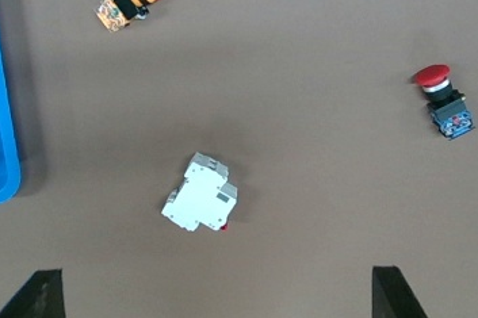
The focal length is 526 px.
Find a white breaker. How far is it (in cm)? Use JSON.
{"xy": [198, 194], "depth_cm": 58.6}
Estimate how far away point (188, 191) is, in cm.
58.6
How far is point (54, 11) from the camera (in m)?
0.584
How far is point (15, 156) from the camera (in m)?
0.588
